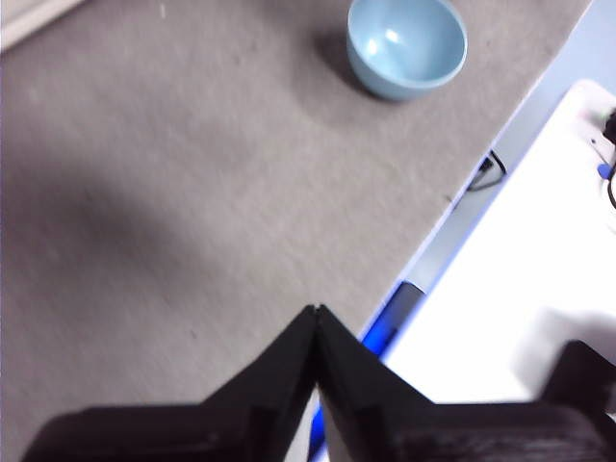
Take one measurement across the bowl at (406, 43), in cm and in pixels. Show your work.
True span ≈ 11.6 cm
Edges: (346, 50), (466, 50)
Apparent span = 466 - 346 = 120 px
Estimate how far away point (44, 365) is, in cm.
32.9
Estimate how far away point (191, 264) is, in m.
0.371
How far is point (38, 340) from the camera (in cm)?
33.3
